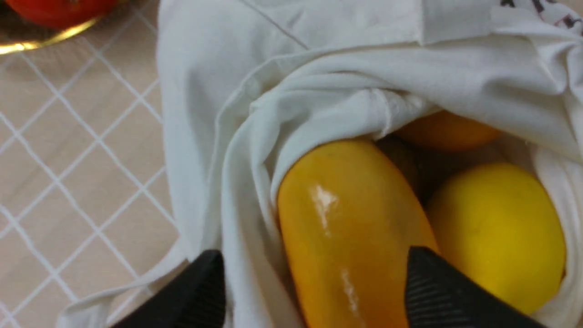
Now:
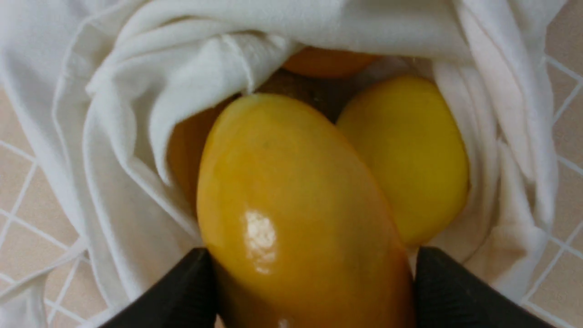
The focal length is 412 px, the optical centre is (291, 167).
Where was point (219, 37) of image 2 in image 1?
[370, 89]
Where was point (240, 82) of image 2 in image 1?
[379, 124]
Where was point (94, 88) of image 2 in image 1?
[258, 105]
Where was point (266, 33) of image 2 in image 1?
[408, 94]
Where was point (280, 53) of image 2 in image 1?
[416, 110]
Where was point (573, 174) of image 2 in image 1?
out of view
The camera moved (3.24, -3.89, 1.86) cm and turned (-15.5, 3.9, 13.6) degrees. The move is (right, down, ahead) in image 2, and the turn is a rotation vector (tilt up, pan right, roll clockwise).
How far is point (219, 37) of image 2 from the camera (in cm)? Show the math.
Match in image 1: (370, 89)
Lens distortion: small
Without the rotation = (370, 89) rotated by (15.5, -3.9, -13.6) degrees = (311, -49)
Disparity in x = 311 - 219 = 92 px
Pixels from centre = 311 - 291 = 20 px
Depth = (focal length * move right - pixels from centre * move ahead) / disparity = (412 * 3.24 - 20 * 1.86) / 92 = (1334.88 - 37.2) / 92 = 1297.68 / 92 = 14.1 cm
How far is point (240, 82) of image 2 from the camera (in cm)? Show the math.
Match in image 1: (379, 124)
Lens distortion: small
Without the rotation = (379, 124) rotated by (15.5, -3.9, -13.6) degrees = (328, -11)
Disparity in y = -11 - 82 = -93 px
Pixels from centre = -11 - 167 = -178 px
Depth = (focal length * move down - pixels from centre * move ahead) / disparity = (412 * (-3.89) - (-178) * 1.86) / (-93) = (-1602.68 - (-331.08)) / (-93) = -1271.6 / (-93) = 13.7 cm
